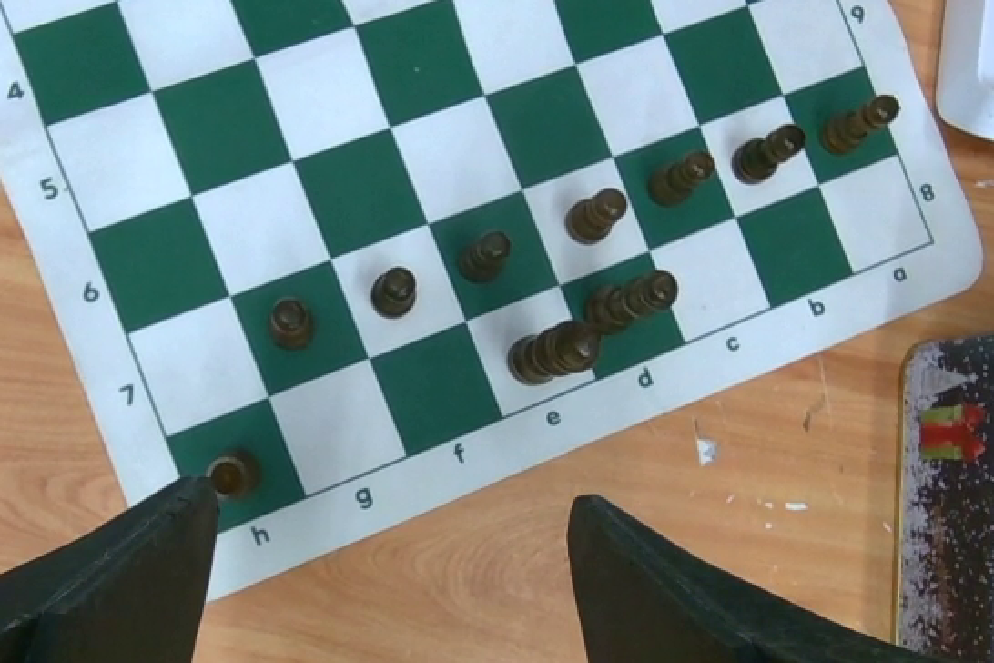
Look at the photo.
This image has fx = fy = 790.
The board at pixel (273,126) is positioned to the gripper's left.
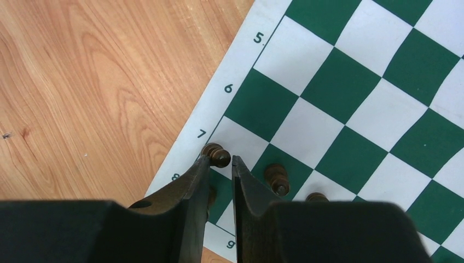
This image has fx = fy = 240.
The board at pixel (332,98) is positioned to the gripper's right.
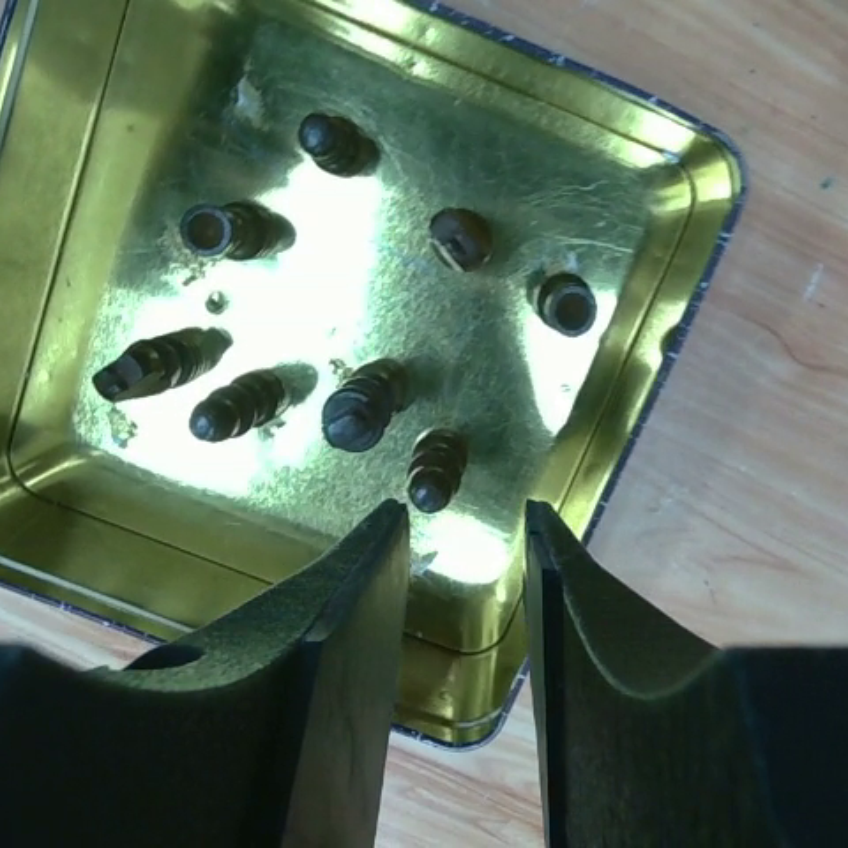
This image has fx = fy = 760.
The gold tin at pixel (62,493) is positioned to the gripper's left.
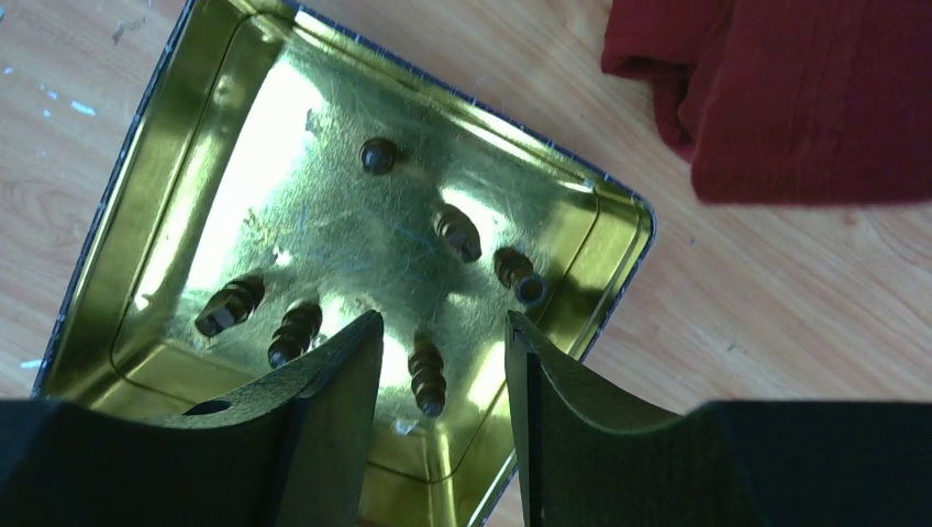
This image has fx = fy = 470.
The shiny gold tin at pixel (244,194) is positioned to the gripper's left.
